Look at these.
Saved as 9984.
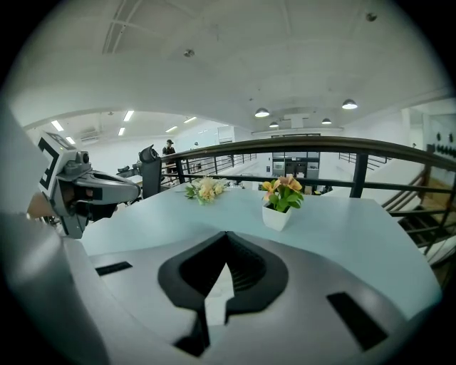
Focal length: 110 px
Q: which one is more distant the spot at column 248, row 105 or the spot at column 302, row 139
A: spot at column 248, row 105
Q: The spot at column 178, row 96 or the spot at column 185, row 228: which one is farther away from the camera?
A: spot at column 178, row 96
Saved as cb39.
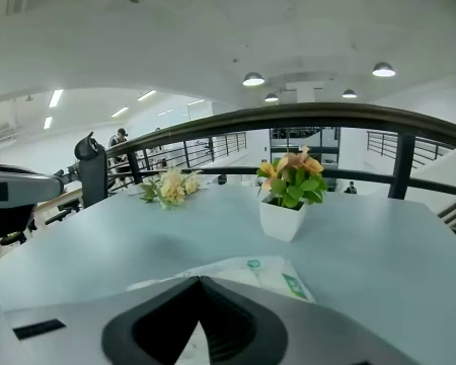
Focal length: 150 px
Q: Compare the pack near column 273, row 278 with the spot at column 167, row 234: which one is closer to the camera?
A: pack near column 273, row 278
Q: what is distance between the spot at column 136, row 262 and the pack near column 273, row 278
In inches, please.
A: 8.6
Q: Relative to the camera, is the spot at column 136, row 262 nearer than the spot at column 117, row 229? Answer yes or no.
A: Yes
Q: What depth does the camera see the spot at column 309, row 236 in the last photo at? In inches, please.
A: 9.9
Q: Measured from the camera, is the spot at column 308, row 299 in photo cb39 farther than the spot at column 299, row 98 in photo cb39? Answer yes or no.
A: No
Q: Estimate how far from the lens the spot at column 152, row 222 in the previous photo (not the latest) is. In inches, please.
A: 13.5
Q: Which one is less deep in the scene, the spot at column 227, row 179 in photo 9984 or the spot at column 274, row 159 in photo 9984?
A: spot at column 227, row 179 in photo 9984
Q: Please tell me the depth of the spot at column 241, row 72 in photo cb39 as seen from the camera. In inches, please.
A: 171.7
